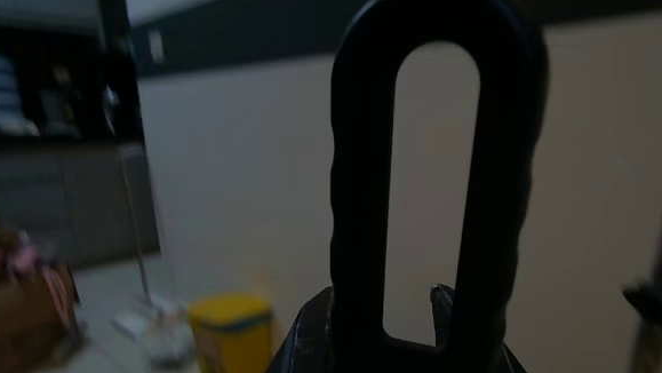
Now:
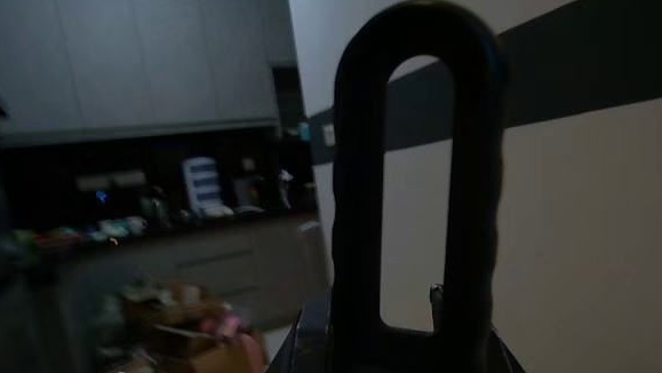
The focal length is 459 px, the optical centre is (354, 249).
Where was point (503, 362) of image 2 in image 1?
on the gripper
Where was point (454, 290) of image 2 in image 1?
on the gripper
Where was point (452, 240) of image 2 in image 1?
on the gripper
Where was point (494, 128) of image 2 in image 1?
on the gripper
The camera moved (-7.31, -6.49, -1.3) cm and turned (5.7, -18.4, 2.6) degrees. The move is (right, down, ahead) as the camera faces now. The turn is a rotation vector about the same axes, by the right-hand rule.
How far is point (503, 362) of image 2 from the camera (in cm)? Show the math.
In image 1: it moves with the camera, so can't triangulate
Depth ≈ 7.4 cm
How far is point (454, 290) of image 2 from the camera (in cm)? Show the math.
In image 1: it moves with the camera, so can't triangulate
Depth ≈ 6.7 cm
